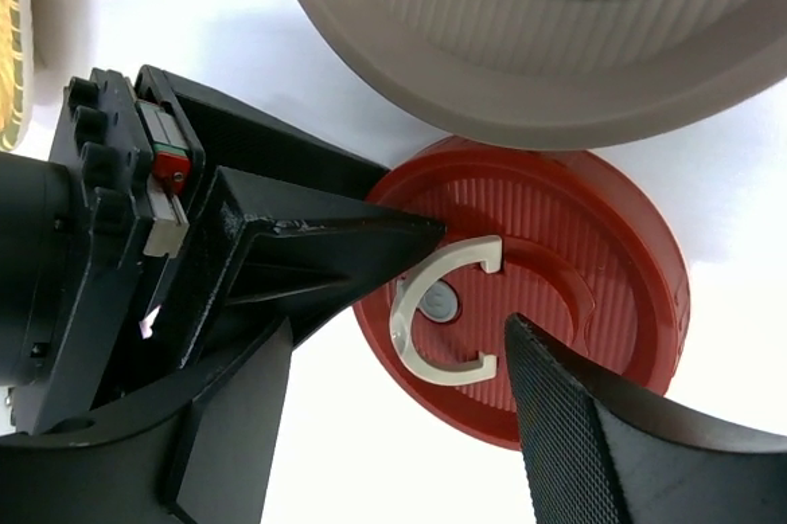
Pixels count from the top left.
Q1. How far is the fingertip position from the red lid @ (585, 272) in m? Round it. Leave out the unit.
A1. 0.06

